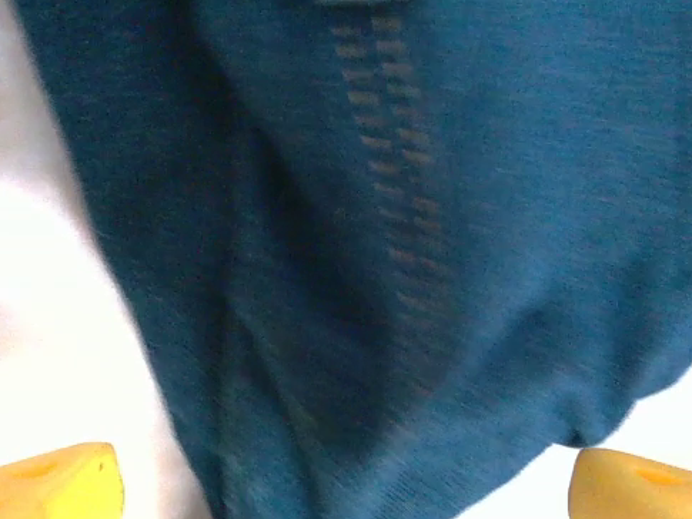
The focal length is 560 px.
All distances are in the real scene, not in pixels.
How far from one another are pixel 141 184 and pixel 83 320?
0.097 ft

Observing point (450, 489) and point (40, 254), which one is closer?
point (40, 254)

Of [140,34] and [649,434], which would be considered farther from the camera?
[649,434]

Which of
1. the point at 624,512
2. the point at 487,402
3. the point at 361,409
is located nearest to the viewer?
the point at 624,512

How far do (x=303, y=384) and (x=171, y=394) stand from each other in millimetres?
29

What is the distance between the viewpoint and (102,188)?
0.11 m

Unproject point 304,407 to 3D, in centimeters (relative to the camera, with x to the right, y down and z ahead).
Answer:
(-0.9, 3.3, 12.5)

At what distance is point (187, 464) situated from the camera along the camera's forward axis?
0.431 feet

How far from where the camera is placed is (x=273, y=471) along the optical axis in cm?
12.7

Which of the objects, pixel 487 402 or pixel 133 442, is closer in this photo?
pixel 133 442

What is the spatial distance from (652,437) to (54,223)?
30.4 cm

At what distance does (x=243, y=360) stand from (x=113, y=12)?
7.4 cm

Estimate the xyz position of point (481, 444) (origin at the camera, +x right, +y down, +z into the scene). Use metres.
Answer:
(0.037, 0.050, 0.152)

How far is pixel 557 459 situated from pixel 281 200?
182 mm

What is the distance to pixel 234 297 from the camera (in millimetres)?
121

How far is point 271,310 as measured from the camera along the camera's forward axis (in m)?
0.12

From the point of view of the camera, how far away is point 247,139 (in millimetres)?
115

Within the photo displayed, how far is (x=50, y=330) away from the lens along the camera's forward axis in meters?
0.11

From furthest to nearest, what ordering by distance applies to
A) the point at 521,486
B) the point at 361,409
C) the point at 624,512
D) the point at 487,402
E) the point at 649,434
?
the point at 649,434 > the point at 521,486 > the point at 487,402 > the point at 361,409 > the point at 624,512

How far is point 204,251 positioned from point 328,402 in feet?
0.14

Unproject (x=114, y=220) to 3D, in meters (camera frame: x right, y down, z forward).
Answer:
(-0.046, -0.008, 0.111)

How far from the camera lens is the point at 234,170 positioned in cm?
11.6

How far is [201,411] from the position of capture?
0.415 ft
